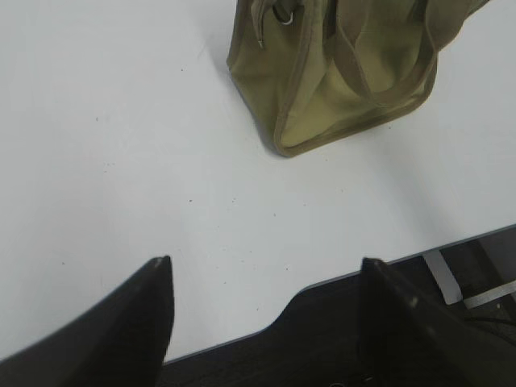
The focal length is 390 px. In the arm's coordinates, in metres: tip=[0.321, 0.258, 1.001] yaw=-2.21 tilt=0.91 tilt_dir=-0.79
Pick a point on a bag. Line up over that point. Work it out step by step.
Bag: pixel (325, 70)
Spot straight below the gripper: (208, 370)
Gap right in the picture ≈ 0.084 m
Gap up in the picture ≈ 0.251 m
Picture right, in the arm's axes = (cos(yaw), sin(yaw)) = (cos(-2.21), sin(-2.21)) = (-0.597, -0.803)
Picture up, in the arm's axes = (-sin(yaw), cos(yaw)) = (0.803, -0.597)
Move = gap right × picture right + gap up × picture up = 0.084 × (-0.597, -0.803) + 0.251 × (0.803, -0.597) = (0.151, -0.217) m
Goal = tip + move = (0.321, 0.258) + (0.151, -0.217) = (0.472, 0.041) m
Length of the move = √(0.151² + (-0.217)²) = 0.264 m
Lined up before the move (within 0.02 m)? 0.264 ≥ 0.02, so no
